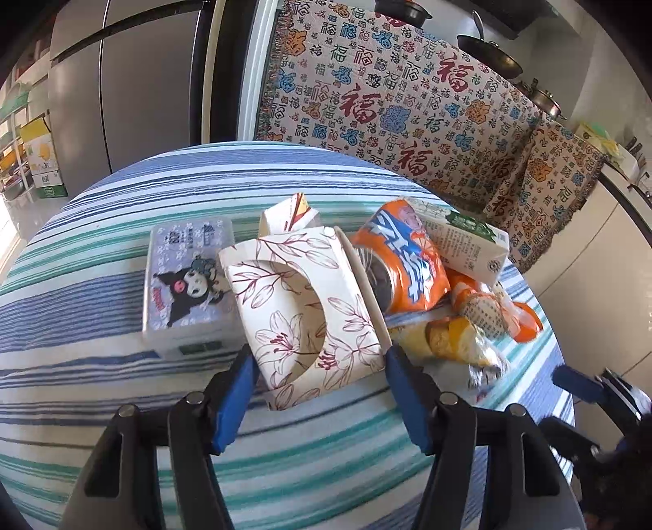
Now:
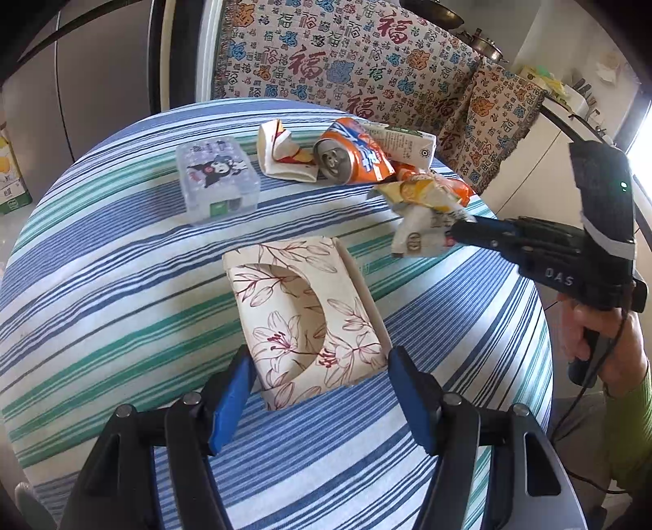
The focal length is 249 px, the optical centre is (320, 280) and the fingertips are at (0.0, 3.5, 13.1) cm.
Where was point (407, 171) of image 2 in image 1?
[466, 288]
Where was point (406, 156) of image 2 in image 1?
[468, 266]
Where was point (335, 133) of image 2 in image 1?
[376, 237]
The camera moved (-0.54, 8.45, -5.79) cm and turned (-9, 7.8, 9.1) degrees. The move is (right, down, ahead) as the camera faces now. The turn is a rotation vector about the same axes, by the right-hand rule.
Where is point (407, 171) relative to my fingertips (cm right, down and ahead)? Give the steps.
Match in image 1: (466, 288)
Lens distortion: too large to triangulate
Depth by eye ≈ 25.4 cm
Right of the camera ≈ 9.9 cm
Down from the camera ≈ -12.5 cm
Offset = (right, down, depth) - fingertips = (9.9, -12.5, 25.4) - (0.0, 3.5, 13.1) = (9.9, -16.0, 12.3) cm
If I closed now, would that point be between the fingertips? no
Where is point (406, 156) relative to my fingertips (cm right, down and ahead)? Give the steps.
Match in image 1: (468, 266)
Lens distortion: too large to triangulate
Depth by eye ≈ 25.1 cm
Right of the camera ≈ 9.9 cm
Down from the camera ≈ -14.4 cm
Offset = (right, down, depth) - fingertips = (9.9, -14.4, 25.1) - (0.0, 3.5, 13.1) = (9.9, -17.9, 12.0) cm
If I closed now, would that point be between the fingertips? no
